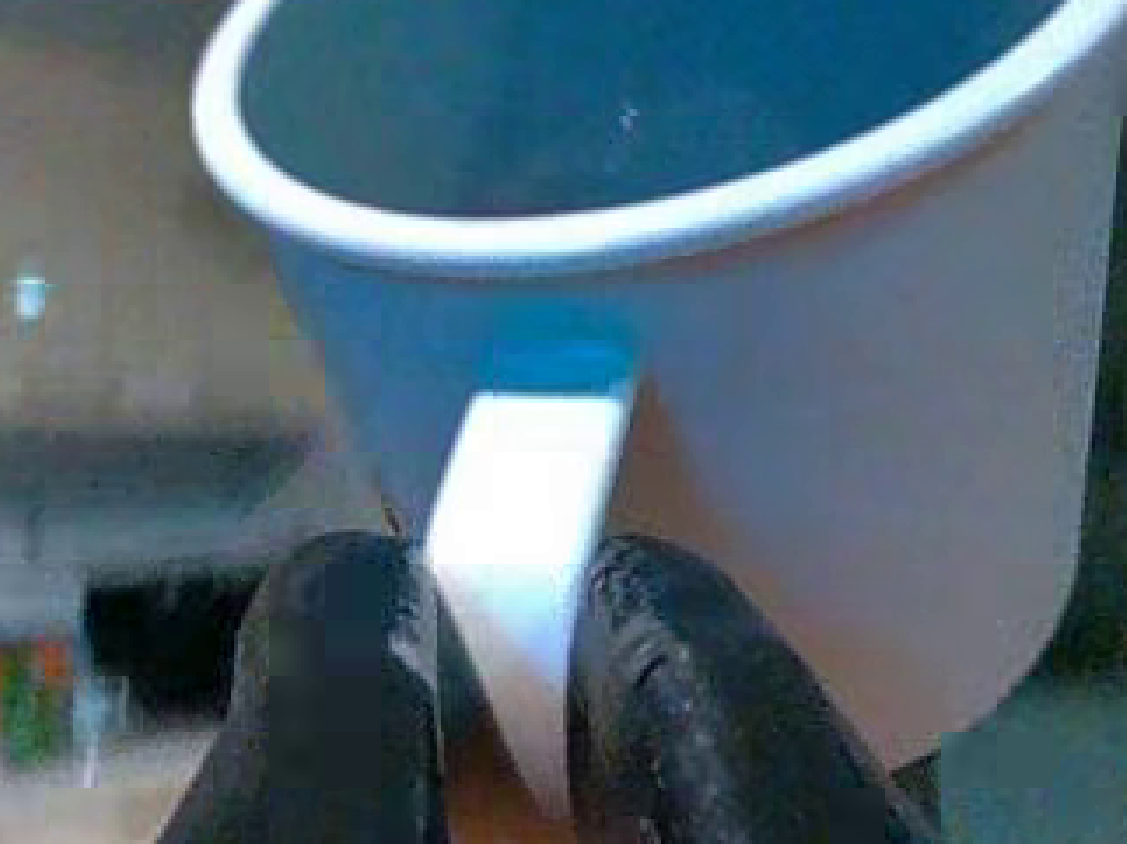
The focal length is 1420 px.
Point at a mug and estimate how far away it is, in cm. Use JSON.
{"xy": [603, 278], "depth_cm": 10.1}
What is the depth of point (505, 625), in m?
0.092
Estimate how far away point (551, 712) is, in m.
0.093
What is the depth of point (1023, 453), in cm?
12.9
